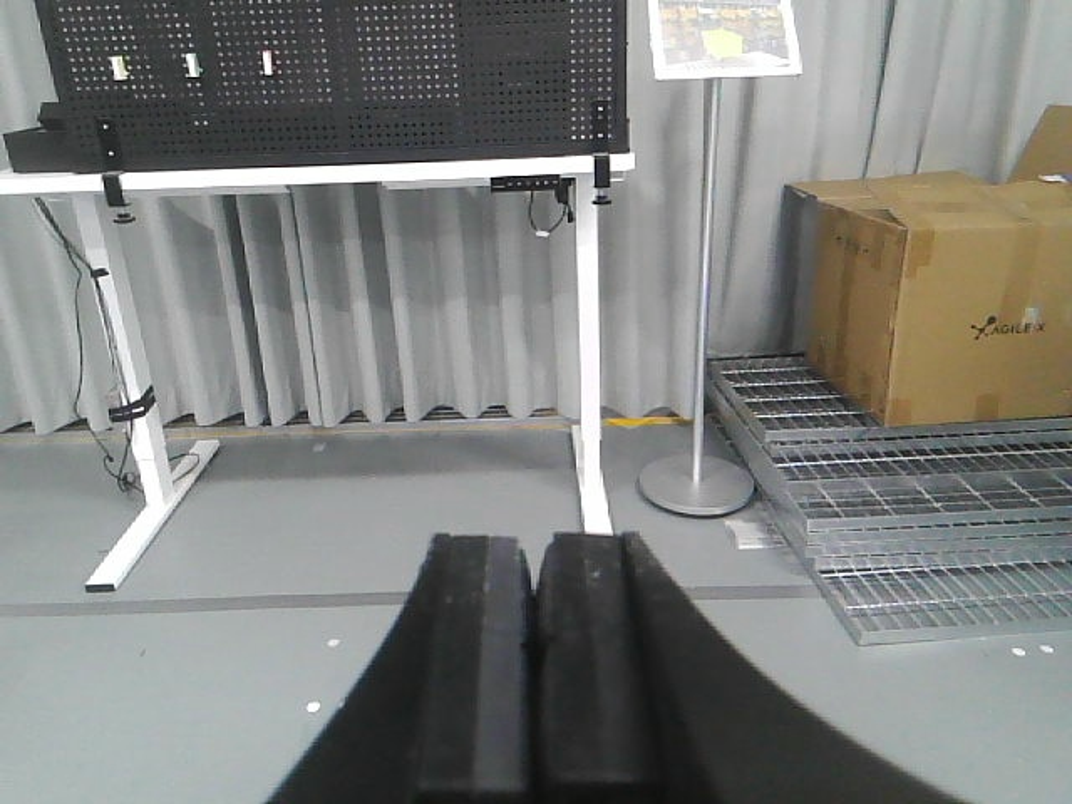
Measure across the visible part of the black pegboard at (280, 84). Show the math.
Actual span ≈ 98.7 cm
Opposite edges: (56, 84), (625, 84)
Apparent span = 625 - 56 = 569 px
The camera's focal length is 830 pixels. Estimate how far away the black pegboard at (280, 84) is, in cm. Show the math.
Distance = focal length × actual span / apparent span = 830 × 98.7 / 569 = 144.0 cm
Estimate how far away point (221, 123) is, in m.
1.483
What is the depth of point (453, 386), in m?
2.434
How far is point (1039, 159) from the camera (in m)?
2.181
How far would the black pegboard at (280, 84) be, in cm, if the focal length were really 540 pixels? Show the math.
Distance = focal length × actual span / apparent span = 540 × 98.7 / 569 = 93.7 cm
